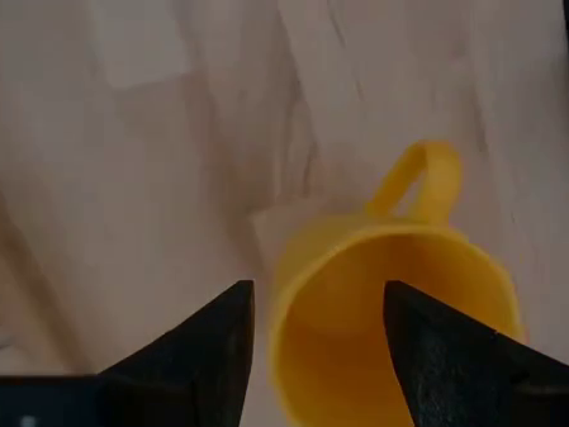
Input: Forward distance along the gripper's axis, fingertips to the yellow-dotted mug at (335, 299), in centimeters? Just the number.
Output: 10.7
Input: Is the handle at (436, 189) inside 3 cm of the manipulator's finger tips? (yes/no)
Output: no
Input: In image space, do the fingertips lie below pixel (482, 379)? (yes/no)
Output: no
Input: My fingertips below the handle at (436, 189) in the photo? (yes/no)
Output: yes
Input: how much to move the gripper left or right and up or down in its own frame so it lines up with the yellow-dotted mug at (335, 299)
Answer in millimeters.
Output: 15 right, then 59 down
